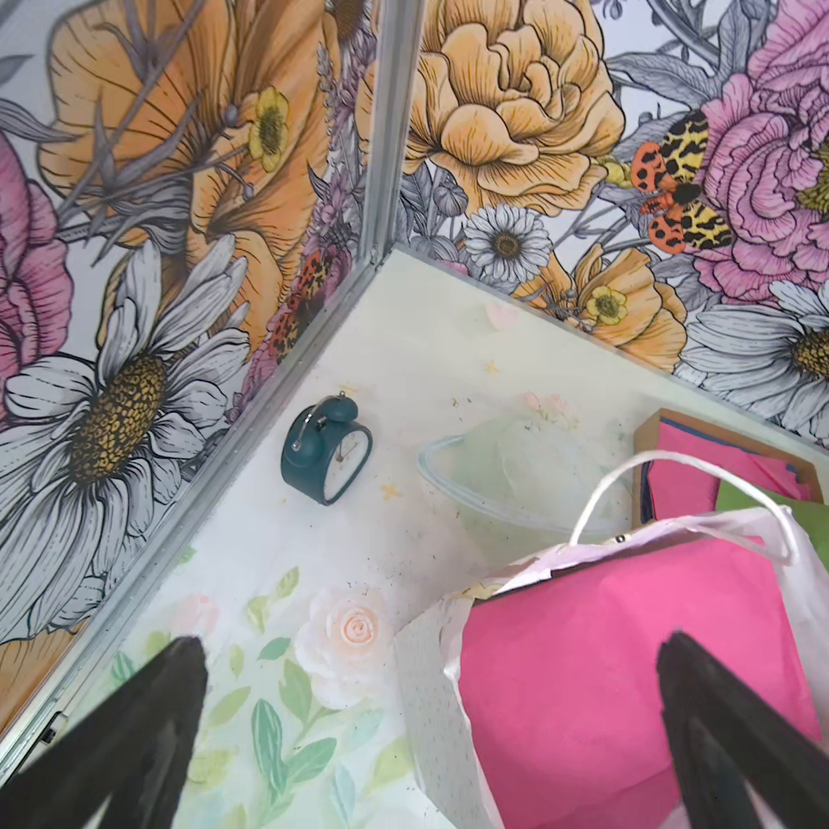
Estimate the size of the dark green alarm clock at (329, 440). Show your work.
True size ≈ 9.4 cm
Edge pixels: (297, 489), (354, 403)
Apparent size = √((354 − 297)² + (489 − 403)²) = 103 px
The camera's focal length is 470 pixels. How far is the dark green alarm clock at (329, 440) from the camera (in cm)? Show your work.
Depth = focal length × true size / apparent size = 470 × 9.4 / 103 = 42.9 cm
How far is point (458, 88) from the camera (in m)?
0.529
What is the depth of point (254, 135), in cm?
35.2
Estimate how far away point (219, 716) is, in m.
0.382
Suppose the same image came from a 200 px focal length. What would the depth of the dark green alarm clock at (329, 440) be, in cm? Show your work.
Depth = focal length × true size / apparent size = 200 × 9.4 / 103 = 18.3 cm
